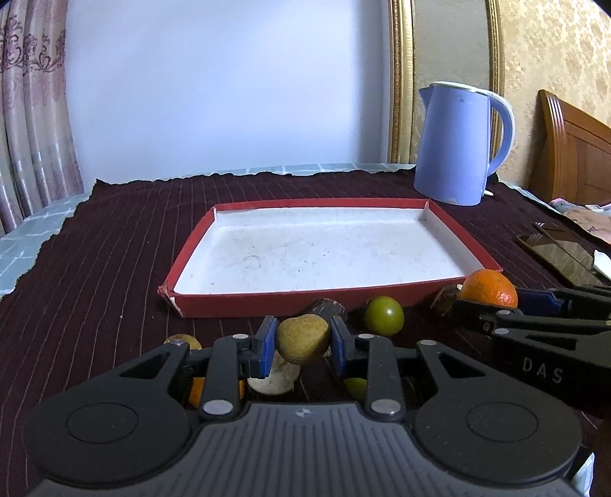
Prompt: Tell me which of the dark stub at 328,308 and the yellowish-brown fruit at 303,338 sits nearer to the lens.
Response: yellowish-brown fruit

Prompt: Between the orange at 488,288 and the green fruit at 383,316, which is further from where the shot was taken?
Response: green fruit

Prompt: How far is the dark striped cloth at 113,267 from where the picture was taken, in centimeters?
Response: 30.3

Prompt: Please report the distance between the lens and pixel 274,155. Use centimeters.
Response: 89.8

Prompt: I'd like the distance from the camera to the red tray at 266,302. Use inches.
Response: 8.8

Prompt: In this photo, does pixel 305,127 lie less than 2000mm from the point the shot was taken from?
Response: Yes

